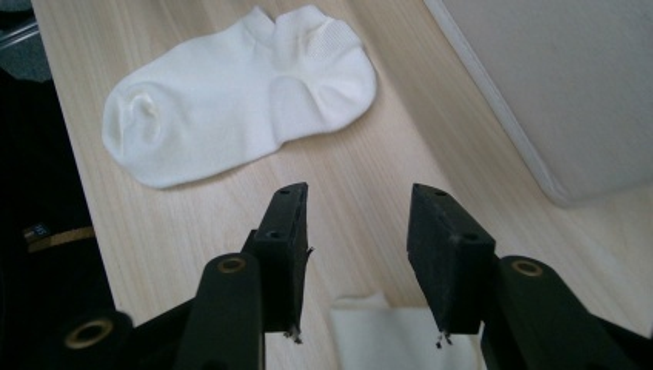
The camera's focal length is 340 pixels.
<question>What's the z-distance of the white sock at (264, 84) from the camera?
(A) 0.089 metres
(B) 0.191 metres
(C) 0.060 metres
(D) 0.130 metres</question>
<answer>(B) 0.191 metres</answer>
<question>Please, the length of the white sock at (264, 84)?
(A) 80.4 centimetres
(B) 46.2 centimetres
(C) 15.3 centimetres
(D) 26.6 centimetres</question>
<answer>(C) 15.3 centimetres</answer>
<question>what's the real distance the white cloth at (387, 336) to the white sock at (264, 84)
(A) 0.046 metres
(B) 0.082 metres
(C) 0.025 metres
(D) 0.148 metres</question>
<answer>(D) 0.148 metres</answer>
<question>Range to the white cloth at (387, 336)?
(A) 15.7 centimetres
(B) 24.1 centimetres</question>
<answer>(A) 15.7 centimetres</answer>
